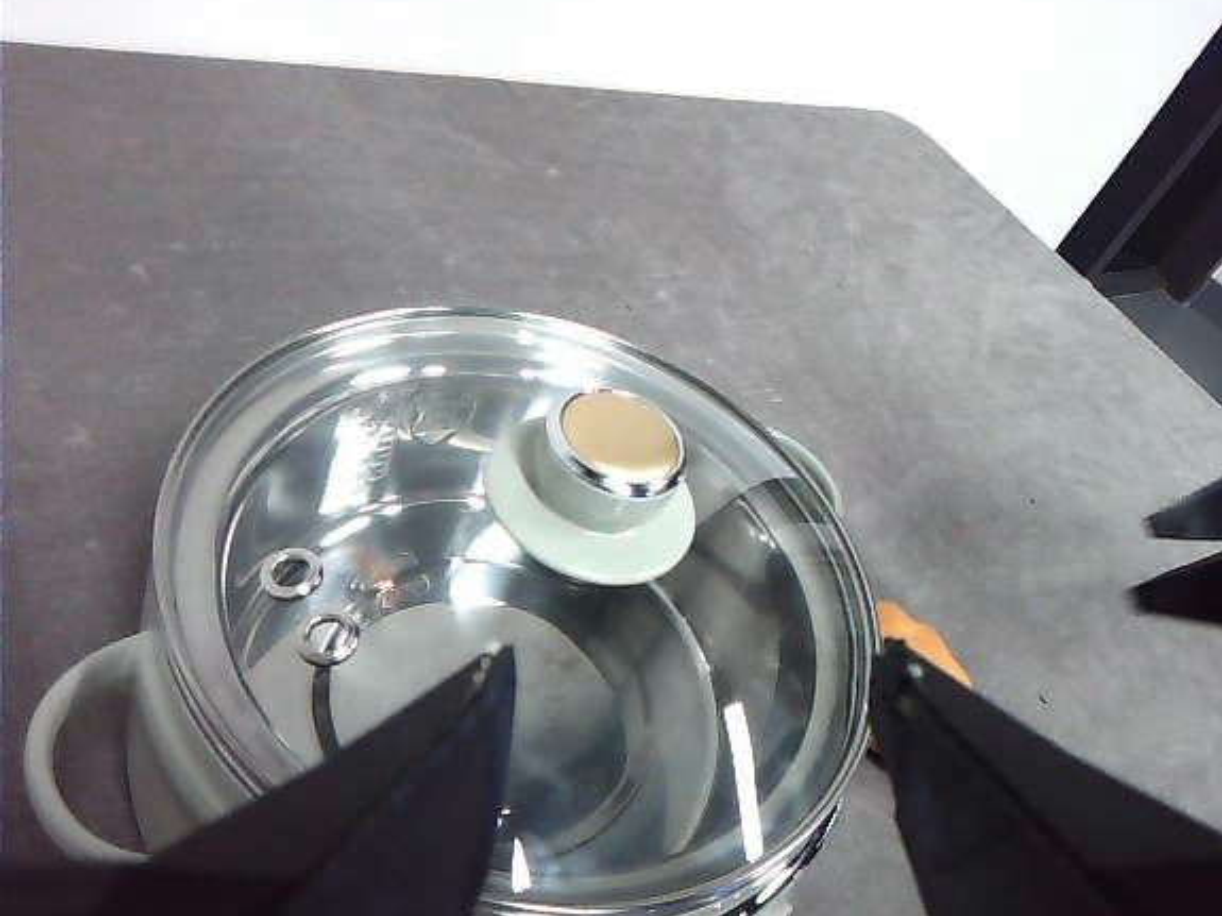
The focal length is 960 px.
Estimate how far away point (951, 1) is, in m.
1.07
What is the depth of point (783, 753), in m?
0.33
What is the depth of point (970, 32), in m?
1.13
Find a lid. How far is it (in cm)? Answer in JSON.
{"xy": [672, 632], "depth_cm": 43.2}
